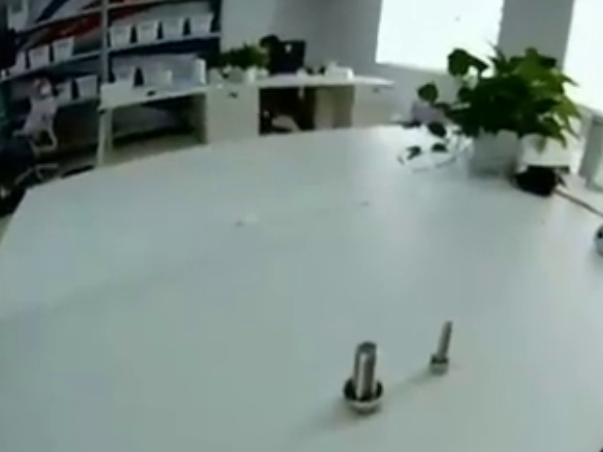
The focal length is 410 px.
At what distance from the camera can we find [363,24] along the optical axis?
440.7 cm

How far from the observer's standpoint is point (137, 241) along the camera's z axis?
0.649 m

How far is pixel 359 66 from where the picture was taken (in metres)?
4.593

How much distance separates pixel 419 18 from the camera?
3.669m

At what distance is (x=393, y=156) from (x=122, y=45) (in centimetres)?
482.5

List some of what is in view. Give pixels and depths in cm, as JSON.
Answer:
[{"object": "white table", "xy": [160, 281], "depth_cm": 53.3}, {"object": "stud", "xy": [365, 372], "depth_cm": 31.7}]

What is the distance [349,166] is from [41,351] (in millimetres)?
769

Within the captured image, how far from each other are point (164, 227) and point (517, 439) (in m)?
0.614

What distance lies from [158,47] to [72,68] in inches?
45.57

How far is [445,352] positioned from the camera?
371 mm

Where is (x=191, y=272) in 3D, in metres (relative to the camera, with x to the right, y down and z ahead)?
(-0.154, 0.059, 0.554)

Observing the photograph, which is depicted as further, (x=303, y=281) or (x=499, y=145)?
(x=499, y=145)

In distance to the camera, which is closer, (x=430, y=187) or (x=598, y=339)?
(x=598, y=339)

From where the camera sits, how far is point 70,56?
4.288 metres

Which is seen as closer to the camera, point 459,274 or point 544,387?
point 544,387

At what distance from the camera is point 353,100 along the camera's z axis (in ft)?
11.196

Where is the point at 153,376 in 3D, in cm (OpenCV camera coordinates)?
(-15.6, 14.3, 37.7)

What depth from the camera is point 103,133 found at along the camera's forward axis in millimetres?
2961
